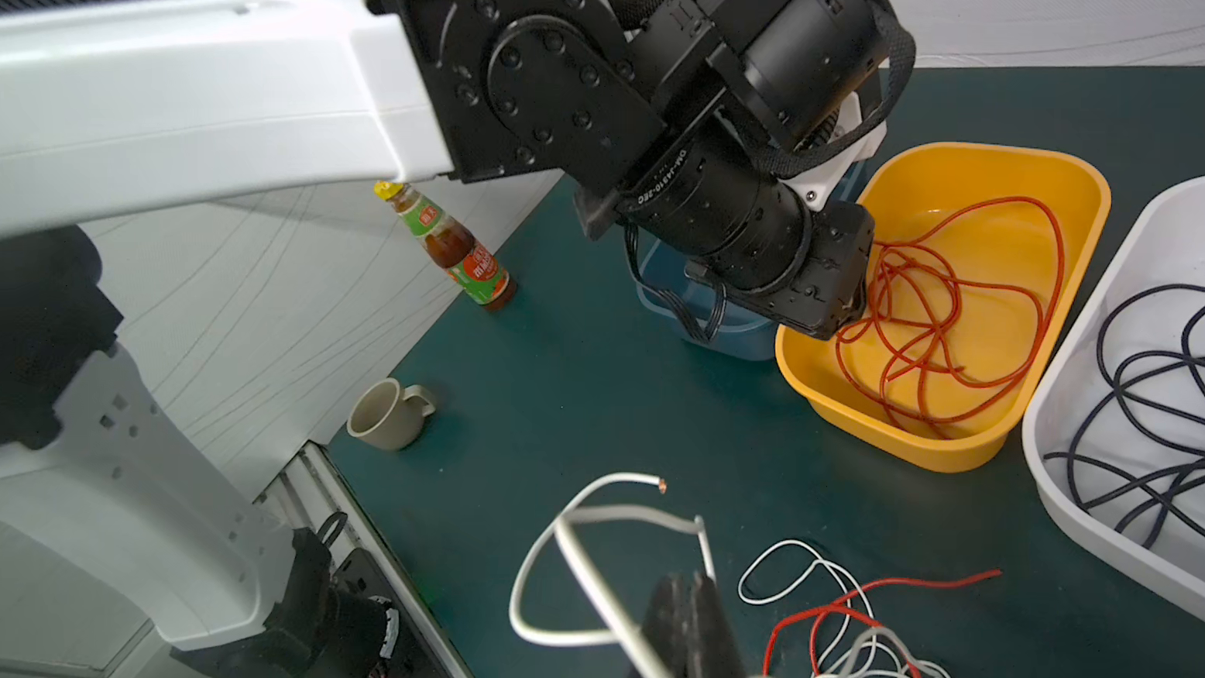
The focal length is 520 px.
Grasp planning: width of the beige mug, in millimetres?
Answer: My estimate is 78 millimetres.
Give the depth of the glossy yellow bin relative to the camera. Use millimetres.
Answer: I'd say 440 millimetres.
